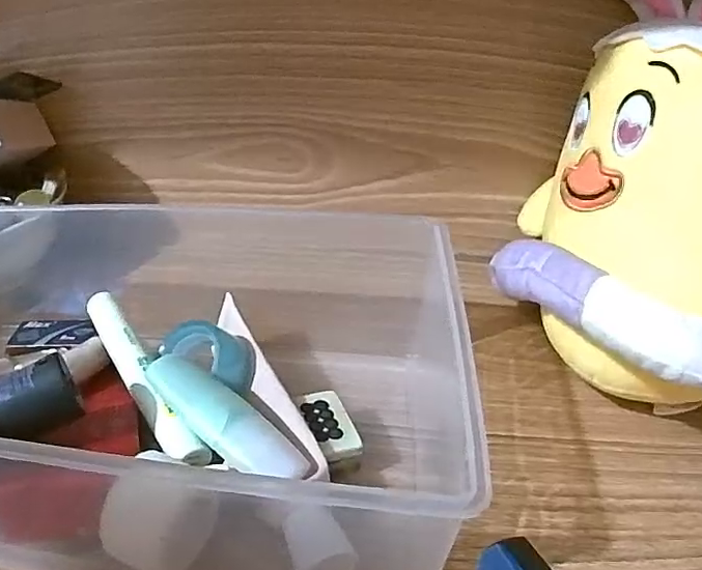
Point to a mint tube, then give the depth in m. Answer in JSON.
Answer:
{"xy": [219, 416], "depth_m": 0.222}

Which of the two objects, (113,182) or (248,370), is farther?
(113,182)

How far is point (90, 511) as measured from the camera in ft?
0.537

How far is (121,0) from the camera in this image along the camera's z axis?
33.8cm

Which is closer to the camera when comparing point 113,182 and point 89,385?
point 89,385

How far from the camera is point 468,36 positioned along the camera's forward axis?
13.55 inches

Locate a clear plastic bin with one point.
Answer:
[457,405]

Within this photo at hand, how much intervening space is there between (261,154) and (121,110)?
0.092 metres

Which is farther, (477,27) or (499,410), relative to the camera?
(477,27)

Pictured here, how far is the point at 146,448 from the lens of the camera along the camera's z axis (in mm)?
224

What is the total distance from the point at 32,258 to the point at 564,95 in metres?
0.311

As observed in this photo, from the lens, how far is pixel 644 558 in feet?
0.726

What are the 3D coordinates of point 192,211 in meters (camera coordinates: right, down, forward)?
(-0.071, -0.034, 0.283)

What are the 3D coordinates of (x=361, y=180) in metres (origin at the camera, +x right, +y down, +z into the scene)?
(0.008, -0.064, 0.392)

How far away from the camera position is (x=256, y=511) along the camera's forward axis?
0.516ft

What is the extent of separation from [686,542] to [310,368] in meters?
0.195

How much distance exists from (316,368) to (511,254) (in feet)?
0.355

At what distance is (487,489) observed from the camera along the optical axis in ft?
0.509

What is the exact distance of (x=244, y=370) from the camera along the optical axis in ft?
0.844
